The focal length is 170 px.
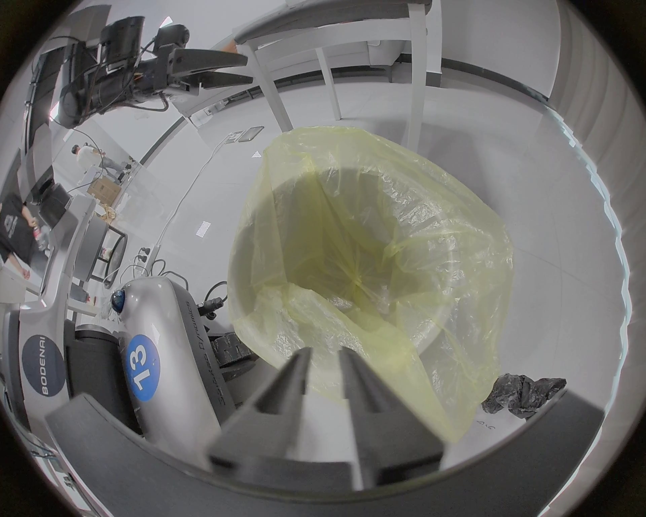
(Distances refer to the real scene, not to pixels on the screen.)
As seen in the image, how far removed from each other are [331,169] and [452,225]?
0.471 feet

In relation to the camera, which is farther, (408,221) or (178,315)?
(178,315)

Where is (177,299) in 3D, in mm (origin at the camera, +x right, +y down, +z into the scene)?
(-233, 64, 228)

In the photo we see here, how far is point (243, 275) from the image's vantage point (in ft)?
0.57

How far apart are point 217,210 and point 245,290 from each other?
60.5 centimetres

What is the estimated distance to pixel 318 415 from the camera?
28.9 cm

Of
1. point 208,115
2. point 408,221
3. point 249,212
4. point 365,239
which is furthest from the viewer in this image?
point 208,115

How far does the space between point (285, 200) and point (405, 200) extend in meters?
0.13

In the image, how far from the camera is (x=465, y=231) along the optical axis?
0.389 ft

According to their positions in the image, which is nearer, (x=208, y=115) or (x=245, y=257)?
(x=245, y=257)

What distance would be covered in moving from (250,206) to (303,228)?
0.07m

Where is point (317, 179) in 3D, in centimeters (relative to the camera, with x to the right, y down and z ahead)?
(-0.6, -9.7, 20.2)

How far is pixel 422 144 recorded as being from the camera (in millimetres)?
479

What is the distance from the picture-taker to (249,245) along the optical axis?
0.18 meters

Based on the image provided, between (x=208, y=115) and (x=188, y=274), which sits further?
(x=208, y=115)

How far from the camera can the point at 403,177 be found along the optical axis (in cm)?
15.3

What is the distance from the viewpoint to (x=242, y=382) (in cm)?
34.1

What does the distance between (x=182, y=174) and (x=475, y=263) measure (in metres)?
1.46

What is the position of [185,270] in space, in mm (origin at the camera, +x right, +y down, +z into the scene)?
(-508, 42, 547)

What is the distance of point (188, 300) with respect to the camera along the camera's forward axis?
255 mm

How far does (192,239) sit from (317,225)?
624mm

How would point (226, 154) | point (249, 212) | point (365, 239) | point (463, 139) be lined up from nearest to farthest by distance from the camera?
point (249, 212), point (365, 239), point (463, 139), point (226, 154)

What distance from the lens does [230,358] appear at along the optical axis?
263 mm
